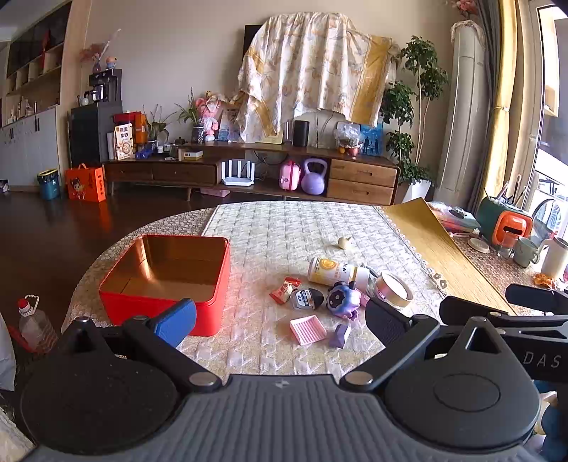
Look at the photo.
> depth of the point at x=359, y=188
Roughly is fine.
From the look of it, the point at x=359, y=188 is 1869 mm from the camera.
> depth of the orange-green holder at x=506, y=227
Roughly is fine.
From the look of it, the orange-green holder at x=506, y=227 is 624 mm from the camera.
> depth of the purple block at x=340, y=336
Roughly is fine.
From the look of it, the purple block at x=340, y=336 is 347 mm from the camera.
> depth of the pink ridged tray at x=307, y=331
Roughly is fine.
From the look of it, the pink ridged tray at x=307, y=331 is 370 mm from the camera.
> depth of the tape roll at x=392, y=290
Roughly is fine.
From the look of it, the tape roll at x=392, y=290 is 401 mm from the camera.
> depth of the point at x=391, y=140
Roughly is fine.
From the look of it, the point at x=391, y=140 is 1896 mm from the camera.
> What's the as-the-crow-flies distance from the orange-green holder at x=506, y=227 to the open red tin box at x=170, y=281? Roughly is fine.
A straight line from the orange-green holder at x=506, y=227 to the open red tin box at x=170, y=281 would be 943 mm long.
